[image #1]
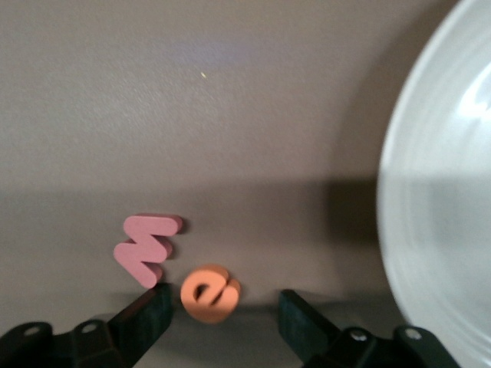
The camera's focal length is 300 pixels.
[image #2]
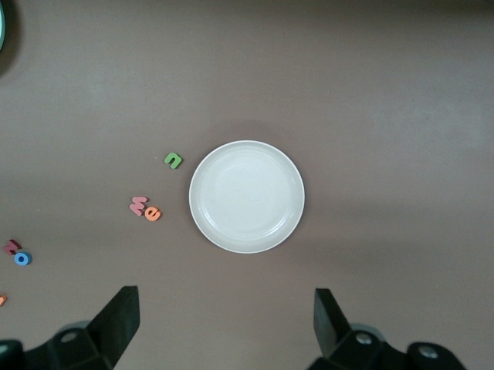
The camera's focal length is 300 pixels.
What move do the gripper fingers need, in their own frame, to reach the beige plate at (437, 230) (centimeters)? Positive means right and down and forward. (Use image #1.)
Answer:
(9, -5, -4)
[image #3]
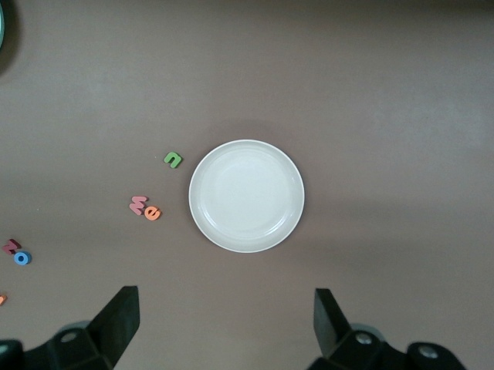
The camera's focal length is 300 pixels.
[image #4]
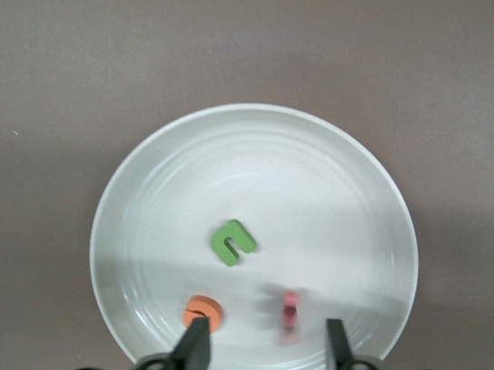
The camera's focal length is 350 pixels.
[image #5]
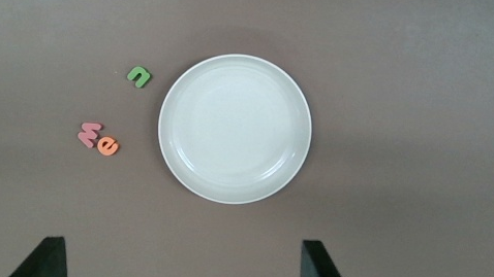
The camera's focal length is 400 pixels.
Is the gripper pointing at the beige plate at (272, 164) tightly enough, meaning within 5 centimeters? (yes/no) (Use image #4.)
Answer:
no
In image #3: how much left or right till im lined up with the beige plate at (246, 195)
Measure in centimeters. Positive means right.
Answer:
1
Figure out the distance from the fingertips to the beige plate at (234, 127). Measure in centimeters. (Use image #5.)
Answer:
38
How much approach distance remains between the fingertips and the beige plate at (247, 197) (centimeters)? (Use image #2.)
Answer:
37
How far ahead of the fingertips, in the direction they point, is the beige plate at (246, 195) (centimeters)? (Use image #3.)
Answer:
37
